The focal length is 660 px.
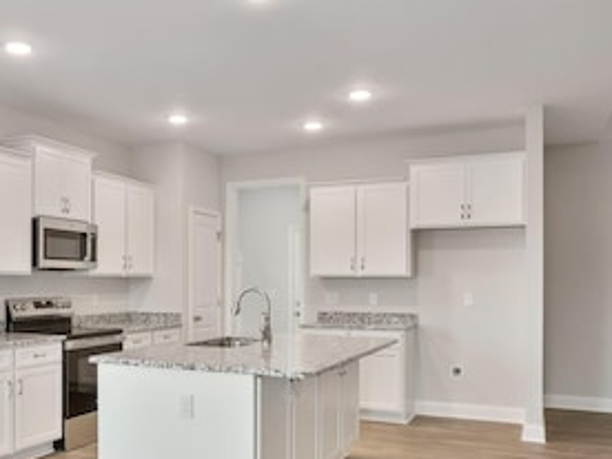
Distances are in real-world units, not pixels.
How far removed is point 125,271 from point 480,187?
3291mm

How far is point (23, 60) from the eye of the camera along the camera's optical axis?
415cm

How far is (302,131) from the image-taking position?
6347 mm

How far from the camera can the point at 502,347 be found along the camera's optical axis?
642 centimetres

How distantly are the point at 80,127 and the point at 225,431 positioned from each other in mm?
3793

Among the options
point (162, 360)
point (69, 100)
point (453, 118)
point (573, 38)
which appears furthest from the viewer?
point (453, 118)

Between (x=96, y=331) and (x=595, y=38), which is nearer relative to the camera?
(x=595, y=38)

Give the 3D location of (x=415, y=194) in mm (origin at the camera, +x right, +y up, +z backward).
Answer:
(958, 303, -6329)

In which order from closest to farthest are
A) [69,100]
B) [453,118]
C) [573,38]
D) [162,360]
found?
[162,360] < [573,38] < [69,100] < [453,118]

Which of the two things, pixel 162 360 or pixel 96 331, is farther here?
pixel 96 331

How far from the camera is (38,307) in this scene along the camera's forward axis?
5.23 m

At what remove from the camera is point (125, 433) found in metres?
3.28

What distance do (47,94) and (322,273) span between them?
10.1ft

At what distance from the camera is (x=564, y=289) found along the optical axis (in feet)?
23.8

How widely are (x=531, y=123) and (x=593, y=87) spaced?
0.66 meters

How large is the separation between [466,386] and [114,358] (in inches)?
162

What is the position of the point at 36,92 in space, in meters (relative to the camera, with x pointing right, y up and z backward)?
(-2.03, 1.03, -4.82)

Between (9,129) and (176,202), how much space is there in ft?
6.19

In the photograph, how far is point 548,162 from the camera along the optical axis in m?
7.35

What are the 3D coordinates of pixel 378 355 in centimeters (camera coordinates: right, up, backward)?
(62, -115, -605)

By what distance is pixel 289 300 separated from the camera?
8082 millimetres

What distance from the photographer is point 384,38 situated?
4.06 m

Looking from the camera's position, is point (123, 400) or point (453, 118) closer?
point (123, 400)
